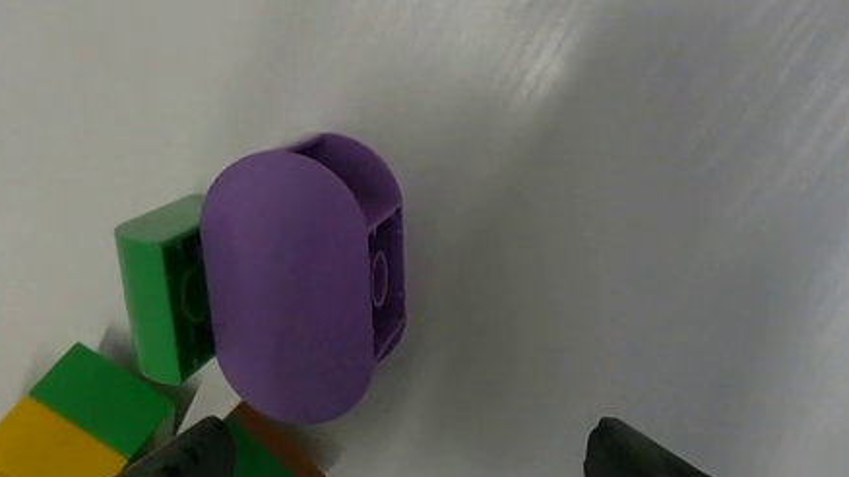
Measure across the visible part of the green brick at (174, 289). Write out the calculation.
Actual span ≈ 1.7 cm
Edge pixels: (125, 293), (206, 287)
Span in pixels = √((206 − 125)² + (293 − 287)²) = 81 px
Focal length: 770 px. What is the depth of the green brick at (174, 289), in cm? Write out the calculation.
Depth = focal length × actual span / span in pixels = 770 × 1.7 / 81 = 16.2 cm
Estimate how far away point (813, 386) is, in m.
0.178
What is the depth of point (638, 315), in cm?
18.1
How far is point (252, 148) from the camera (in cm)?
18.8
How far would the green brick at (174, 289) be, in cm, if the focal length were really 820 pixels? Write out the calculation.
Depth = focal length × actual span / span in pixels = 820 × 1.7 / 81 = 17.2 cm
